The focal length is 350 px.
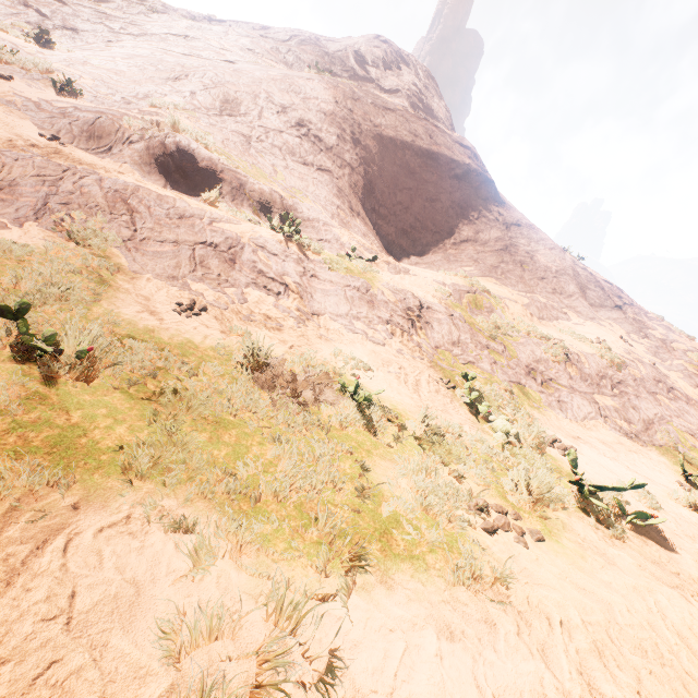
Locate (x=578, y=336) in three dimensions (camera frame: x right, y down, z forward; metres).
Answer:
(7.90, -0.43, 12.01)

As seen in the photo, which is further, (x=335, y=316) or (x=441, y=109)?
(x=441, y=109)

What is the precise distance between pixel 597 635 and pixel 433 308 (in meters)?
6.89

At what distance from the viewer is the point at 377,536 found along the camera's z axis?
260cm

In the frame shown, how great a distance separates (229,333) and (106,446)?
2769 millimetres

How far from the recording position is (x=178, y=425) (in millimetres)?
2783

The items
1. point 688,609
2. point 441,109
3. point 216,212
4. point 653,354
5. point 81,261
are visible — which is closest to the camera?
point 688,609

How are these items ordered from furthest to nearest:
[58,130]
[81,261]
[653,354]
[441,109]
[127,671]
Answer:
[441,109] → [653,354] → [58,130] → [81,261] → [127,671]

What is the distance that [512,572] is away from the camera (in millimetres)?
2795

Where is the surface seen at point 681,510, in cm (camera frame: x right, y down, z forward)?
(560, 273, 589)

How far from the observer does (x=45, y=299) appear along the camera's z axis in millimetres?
3924

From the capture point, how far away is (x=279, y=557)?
208 centimetres

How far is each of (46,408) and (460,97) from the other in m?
95.0

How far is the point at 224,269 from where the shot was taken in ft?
20.4

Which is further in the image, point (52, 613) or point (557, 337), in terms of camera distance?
point (557, 337)

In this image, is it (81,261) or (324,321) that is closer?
(81,261)

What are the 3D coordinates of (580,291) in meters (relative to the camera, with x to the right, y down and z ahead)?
(10.83, -2.68, 16.31)

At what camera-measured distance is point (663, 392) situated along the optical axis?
37.4 feet

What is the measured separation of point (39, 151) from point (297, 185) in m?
6.61

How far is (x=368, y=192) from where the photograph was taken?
14.2m

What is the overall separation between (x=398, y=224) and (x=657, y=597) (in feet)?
46.8

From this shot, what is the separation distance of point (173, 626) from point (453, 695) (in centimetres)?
140

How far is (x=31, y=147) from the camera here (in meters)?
6.37
